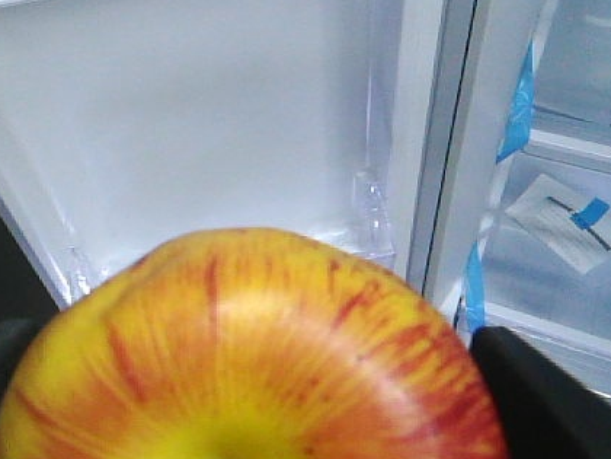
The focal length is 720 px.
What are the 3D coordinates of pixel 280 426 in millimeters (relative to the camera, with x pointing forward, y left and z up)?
(86, 3, -23)

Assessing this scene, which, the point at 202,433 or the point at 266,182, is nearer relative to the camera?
the point at 202,433

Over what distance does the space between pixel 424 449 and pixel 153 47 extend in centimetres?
42.9

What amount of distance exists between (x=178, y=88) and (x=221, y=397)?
0.446 metres

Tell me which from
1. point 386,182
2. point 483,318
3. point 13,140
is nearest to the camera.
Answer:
point 13,140

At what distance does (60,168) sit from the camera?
1.747ft

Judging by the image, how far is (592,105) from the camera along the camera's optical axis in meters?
1.206

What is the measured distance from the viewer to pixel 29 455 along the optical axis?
8.6 cm

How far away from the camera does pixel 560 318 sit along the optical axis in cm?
102.1

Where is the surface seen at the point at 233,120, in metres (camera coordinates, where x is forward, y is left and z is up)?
(0.547, 0.056, 0.084)

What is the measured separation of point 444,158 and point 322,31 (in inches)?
8.36

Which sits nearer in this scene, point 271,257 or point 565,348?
point 271,257

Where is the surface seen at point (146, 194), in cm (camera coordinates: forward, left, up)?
(58.7, 13.2, 2.9)

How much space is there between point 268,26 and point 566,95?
33.61 inches

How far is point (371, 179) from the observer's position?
0.631 metres

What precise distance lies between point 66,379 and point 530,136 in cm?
82.8

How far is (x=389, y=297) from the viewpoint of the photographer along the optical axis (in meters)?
0.095

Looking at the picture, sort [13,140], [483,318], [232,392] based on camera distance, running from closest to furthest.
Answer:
[232,392] < [13,140] < [483,318]

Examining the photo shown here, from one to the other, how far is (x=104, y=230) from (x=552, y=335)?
0.646 meters

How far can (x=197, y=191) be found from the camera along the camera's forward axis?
60.2cm

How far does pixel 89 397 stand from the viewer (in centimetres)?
8.6

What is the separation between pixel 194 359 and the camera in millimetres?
85

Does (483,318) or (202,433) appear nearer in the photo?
(202,433)
